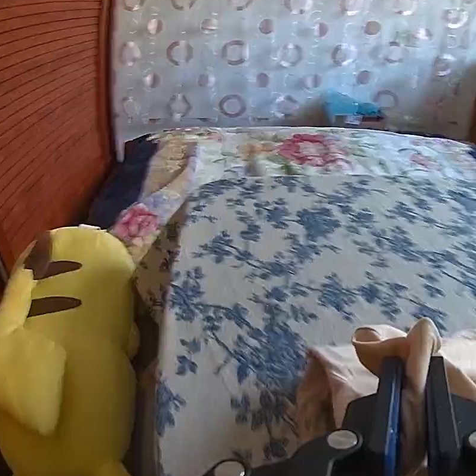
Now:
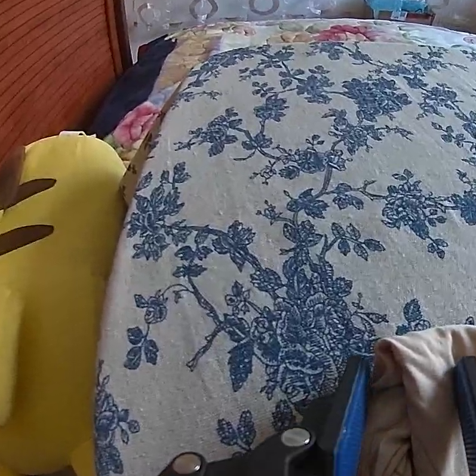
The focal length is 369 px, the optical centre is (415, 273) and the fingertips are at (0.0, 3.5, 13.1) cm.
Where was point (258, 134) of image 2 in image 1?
[244, 251]
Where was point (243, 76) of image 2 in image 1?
[230, 204]
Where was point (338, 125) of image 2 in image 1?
[293, 245]
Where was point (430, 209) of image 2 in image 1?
[346, 296]
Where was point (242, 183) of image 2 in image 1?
[238, 281]
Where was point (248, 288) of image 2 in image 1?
[246, 338]
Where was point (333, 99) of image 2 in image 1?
[290, 225]
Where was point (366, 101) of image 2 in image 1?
[312, 227]
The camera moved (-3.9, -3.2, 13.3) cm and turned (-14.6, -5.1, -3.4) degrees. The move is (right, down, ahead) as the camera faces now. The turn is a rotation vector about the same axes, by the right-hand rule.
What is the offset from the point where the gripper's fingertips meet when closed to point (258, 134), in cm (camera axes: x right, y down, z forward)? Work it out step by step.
Match in image 1: (244, 251)
Lens distortion: too large to triangulate
Estimated depth ≈ 20.1 cm
Right of the camera ≈ -9.7 cm
Down from the camera ≈ -8.6 cm
Offset = (right, down, depth) - fingertips = (-9.7, -8.6, 20.1) - (0.0, 3.5, 13.1) = (-9.7, -12.1, 7.0) cm
Between the fingers? no
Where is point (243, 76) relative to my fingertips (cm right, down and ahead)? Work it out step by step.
Match in image 1: (230, 204)
Lens distortion: too large to triangulate
Estimated depth ≈ 24.5 cm
Right of the camera ≈ -14.0 cm
Down from the camera ≈ -16.1 cm
Offset = (right, down, depth) - fingertips = (-14.0, -16.1, 24.5) - (0.0, 3.5, 13.1) = (-14.0, -19.6, 11.4) cm
Between the fingers? no
